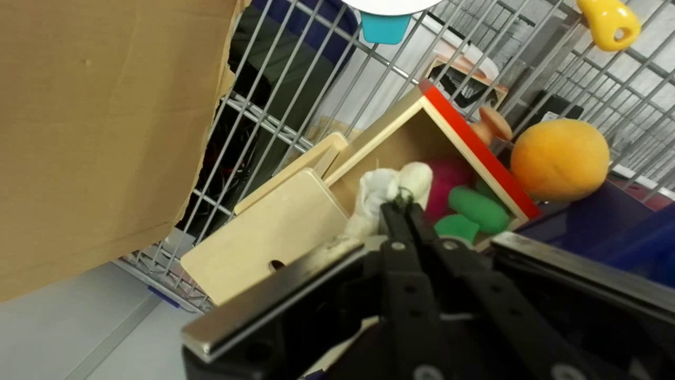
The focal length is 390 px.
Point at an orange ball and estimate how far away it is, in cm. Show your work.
Pixel: (559, 160)
Edge pixels: (560, 119), (560, 201)
Span in pixels = 201 - 119 = 82 px
Real span ~ 6.2 cm
Depth = focal length * real span / span in pixels = 390 * 6.2 / 82 = 29.5 cm
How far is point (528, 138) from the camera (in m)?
0.30
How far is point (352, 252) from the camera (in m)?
0.12
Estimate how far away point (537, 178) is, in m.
0.29
